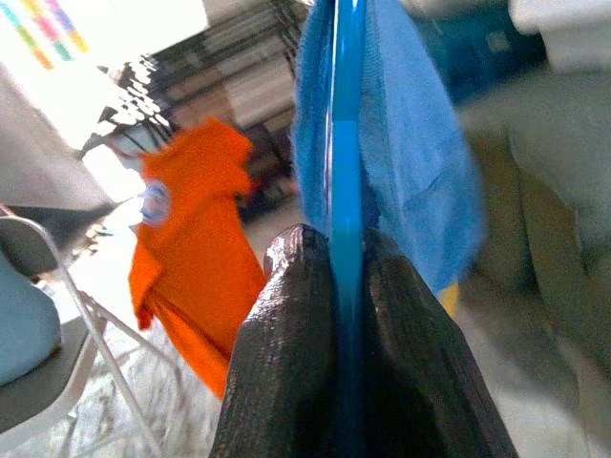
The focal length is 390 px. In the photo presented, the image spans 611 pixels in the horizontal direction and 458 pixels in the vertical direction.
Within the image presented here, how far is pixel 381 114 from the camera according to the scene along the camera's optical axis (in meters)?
0.124

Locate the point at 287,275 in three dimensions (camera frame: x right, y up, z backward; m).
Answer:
(-0.003, -0.009, -0.071)

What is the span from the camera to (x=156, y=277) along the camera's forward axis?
0.606 meters

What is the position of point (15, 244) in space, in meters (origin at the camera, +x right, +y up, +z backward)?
(-0.713, -0.048, -0.953)

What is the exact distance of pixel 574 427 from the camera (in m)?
0.749

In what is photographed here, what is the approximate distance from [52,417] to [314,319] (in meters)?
0.968

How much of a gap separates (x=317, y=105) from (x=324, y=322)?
3.48 inches

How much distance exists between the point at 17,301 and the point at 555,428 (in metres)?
1.188

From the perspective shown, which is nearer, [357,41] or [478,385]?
[478,385]

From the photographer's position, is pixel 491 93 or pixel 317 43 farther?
pixel 491 93

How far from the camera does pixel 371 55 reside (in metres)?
0.119

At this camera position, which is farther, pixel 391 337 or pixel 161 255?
pixel 161 255

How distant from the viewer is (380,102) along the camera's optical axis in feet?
0.406

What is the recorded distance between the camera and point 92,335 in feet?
3.079

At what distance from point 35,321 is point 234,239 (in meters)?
0.548

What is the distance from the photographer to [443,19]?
88.4 cm

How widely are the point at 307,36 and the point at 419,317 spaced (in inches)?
4.19

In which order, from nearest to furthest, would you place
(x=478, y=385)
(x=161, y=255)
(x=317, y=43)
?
1. (x=478, y=385)
2. (x=317, y=43)
3. (x=161, y=255)

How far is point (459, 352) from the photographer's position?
0.060 m

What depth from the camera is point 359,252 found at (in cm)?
7.8

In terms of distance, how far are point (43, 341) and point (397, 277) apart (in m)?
1.084

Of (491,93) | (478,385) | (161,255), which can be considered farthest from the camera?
(491,93)

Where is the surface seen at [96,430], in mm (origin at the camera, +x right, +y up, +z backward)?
(-642, -635, -1192)
